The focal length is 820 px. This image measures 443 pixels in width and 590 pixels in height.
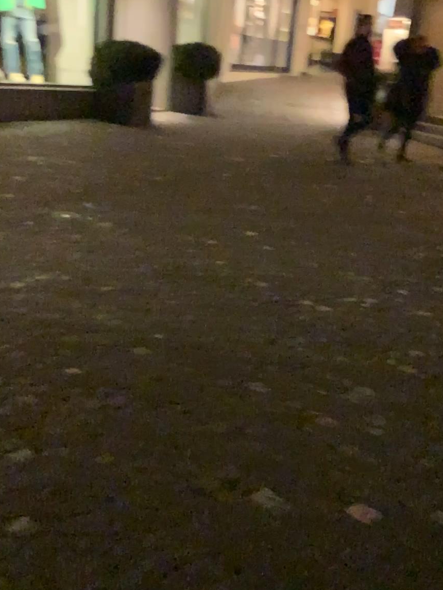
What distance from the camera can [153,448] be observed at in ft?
9.30

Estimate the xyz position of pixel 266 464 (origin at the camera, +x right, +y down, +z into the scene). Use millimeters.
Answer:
(153, 581, 2804)

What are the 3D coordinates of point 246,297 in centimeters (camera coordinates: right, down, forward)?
(14, 2, 457)

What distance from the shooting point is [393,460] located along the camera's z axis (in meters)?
2.92

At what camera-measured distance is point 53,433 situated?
2.87m

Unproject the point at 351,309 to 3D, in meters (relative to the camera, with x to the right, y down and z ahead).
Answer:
(0.72, 0.08, 4.54)

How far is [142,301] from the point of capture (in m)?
4.33

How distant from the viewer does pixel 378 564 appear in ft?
7.63

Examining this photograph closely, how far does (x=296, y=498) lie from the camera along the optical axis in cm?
262

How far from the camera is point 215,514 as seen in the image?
2.48 metres

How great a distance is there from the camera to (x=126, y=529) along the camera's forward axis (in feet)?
7.75

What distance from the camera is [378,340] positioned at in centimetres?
411
